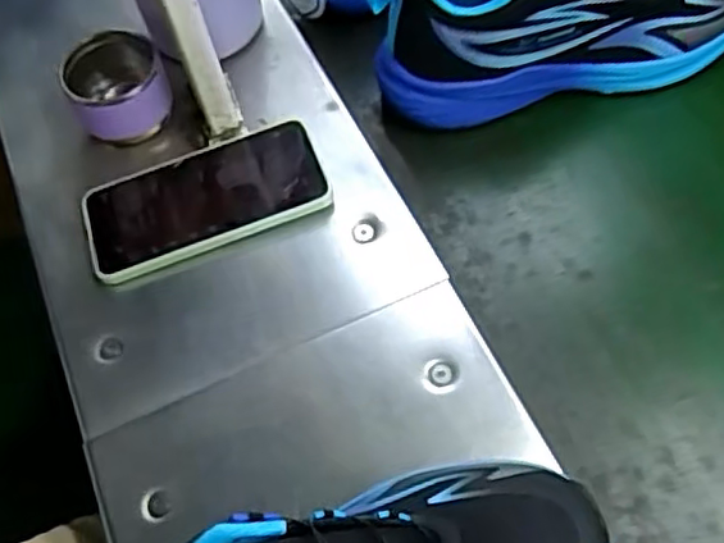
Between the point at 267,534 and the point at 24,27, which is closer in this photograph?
the point at 267,534

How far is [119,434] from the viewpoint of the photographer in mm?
453

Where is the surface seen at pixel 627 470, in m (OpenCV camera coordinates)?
(0.145, 0.109, 0.440)

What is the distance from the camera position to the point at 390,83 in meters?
0.558

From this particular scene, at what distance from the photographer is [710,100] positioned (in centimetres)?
56.7

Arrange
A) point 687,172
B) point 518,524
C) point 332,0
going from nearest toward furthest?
point 518,524 → point 687,172 → point 332,0

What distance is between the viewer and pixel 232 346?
0.473 m

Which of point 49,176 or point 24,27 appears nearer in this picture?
point 49,176

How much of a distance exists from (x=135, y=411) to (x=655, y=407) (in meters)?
0.301

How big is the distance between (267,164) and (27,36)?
0.879 ft

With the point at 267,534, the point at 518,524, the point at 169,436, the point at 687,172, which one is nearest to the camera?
the point at 267,534

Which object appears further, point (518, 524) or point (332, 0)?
point (332, 0)

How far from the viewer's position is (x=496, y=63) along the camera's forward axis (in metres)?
0.529

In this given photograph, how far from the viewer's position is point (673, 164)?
544 millimetres

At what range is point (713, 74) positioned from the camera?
574 mm

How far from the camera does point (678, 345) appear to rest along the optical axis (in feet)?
1.557

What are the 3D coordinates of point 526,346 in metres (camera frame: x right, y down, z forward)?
(0.099, 0.045, 0.483)

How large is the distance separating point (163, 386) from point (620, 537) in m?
0.269

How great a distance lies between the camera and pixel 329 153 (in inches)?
21.51

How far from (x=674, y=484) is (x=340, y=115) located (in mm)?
323

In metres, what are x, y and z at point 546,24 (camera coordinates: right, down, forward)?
(0.118, -0.159, 0.513)

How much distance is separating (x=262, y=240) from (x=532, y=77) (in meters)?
0.217

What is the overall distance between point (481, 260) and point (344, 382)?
0.124 metres
